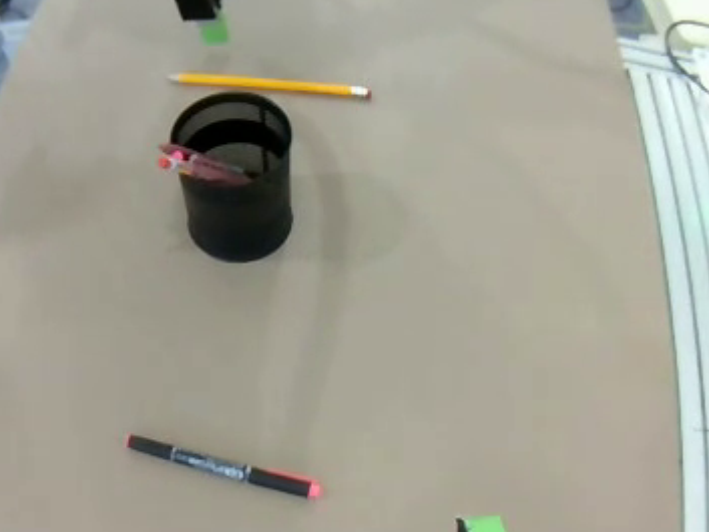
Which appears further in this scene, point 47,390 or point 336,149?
point 336,149

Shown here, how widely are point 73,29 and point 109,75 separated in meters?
0.085

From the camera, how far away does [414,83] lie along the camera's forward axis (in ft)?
2.146

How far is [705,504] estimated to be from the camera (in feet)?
2.020

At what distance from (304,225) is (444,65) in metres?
0.226

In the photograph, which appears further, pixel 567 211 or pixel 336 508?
pixel 567 211

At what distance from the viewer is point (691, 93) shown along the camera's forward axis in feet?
2.890

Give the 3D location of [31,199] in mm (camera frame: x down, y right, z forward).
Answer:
(-60, -266, 565)

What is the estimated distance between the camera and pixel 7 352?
1.628 feet

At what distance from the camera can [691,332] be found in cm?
70.5

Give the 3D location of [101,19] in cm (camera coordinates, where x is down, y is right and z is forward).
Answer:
(-25.5, -24.5, 67.8)

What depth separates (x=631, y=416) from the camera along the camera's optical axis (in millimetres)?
512

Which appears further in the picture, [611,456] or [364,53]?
[364,53]

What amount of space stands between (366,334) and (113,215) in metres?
0.223

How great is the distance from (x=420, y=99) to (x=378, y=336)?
0.774 feet

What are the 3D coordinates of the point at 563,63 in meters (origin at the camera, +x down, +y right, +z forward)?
(-0.201, 0.209, 0.687)

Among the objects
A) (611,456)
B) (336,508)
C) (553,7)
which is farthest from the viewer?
(553,7)

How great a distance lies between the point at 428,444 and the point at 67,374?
262mm

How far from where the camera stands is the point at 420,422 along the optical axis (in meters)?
0.497

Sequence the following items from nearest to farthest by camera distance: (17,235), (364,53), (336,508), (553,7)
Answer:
(336,508)
(17,235)
(364,53)
(553,7)

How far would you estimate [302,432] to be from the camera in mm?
486

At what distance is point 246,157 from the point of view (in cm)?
53.6

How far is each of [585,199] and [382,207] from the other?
177 millimetres
